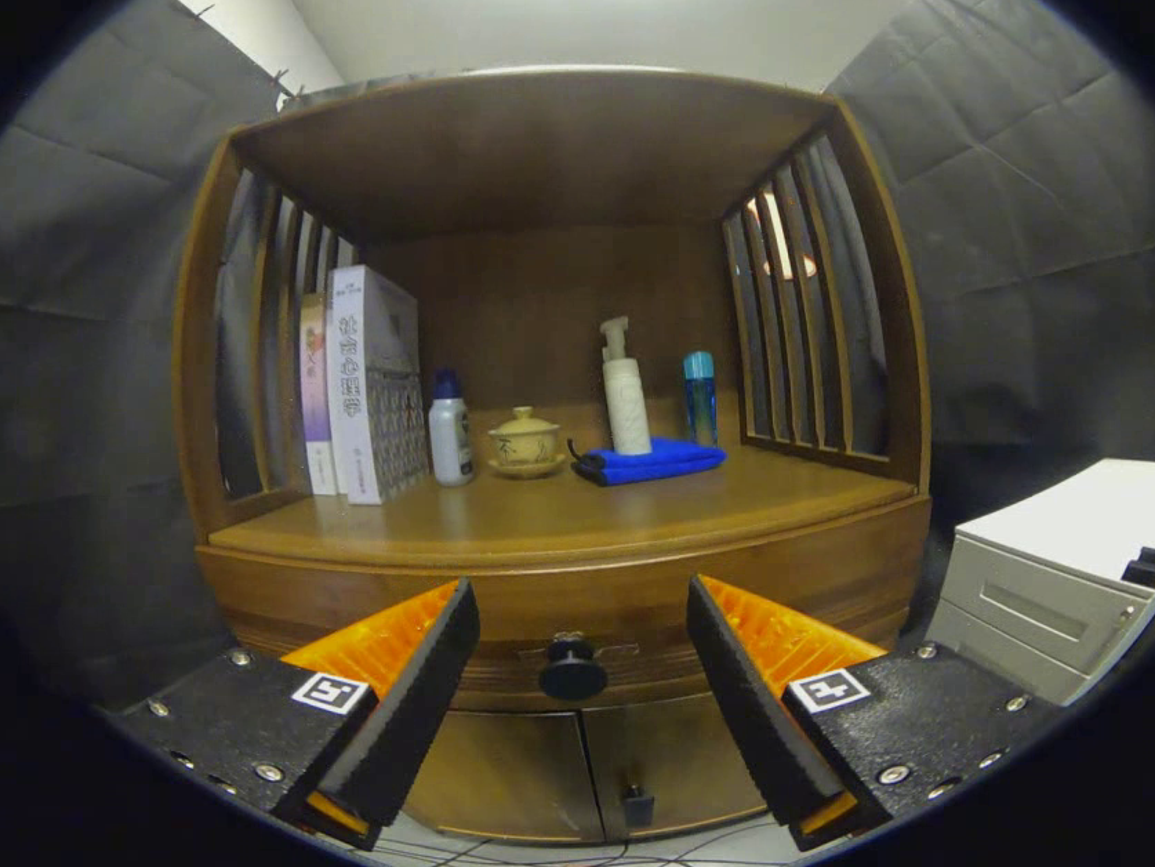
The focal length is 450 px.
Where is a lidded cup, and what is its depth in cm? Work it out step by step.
Location: (525, 441)
Edge pixels: (491, 445), (564, 439)
Apparent size = sqrt((564 - 491)^2 + (445 - 439)^2) = 73 px
Physical size: about 7.8 cm
Depth = focal length * physical size / apparent size = 450 * 7.8 / 73 = 48.1 cm
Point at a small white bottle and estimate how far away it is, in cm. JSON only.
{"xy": [450, 428], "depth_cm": 44.4}
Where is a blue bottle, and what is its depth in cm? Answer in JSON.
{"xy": [698, 395], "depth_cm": 51.2}
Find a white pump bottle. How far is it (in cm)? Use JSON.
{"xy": [624, 391], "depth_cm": 51.3}
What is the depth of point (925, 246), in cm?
81.9
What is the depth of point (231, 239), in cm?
29.4
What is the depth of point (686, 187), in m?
0.482
